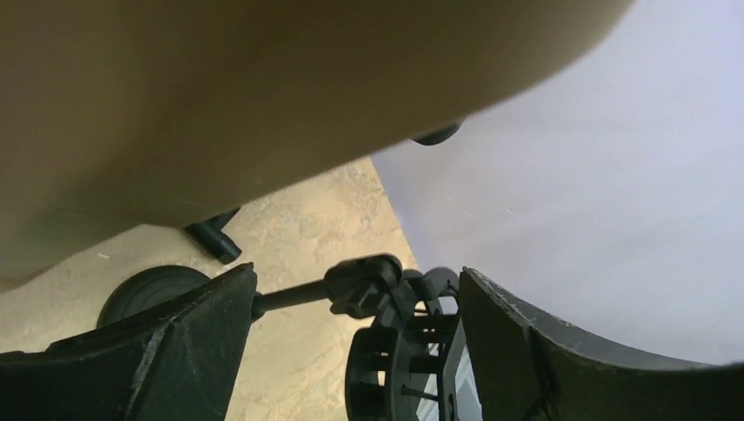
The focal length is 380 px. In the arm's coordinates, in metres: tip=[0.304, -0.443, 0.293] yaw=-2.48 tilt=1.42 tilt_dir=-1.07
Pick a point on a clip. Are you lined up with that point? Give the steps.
Clip: pixel (399, 350)
Going straight down, the gripper lands at: (127, 352)
Gap right in the image ~ 0.038 m
Gap up in the image ~ -0.022 m
Image right, in the arm's axes = (cos(yaw), sin(yaw)) = (cos(-2.48), sin(-2.48)) = (-0.789, -0.614)
Image up, in the arm's axes = (-sin(yaw), cos(yaw)) = (0.614, -0.789)
Move = gap right * image right + gap up * image up = 0.038 * (-0.789, -0.614) + (-0.022) * (0.614, -0.789) = (-0.043, -0.006) m
New position = tip + move = (0.304, -0.443) + (-0.043, -0.006) = (0.261, -0.449) m
Distance to move = sqrt((-0.043)**2 + (-0.006)**2) = 0.043 m
Lined up (within 0.02 m)? 0.043 >= 0.02, so no
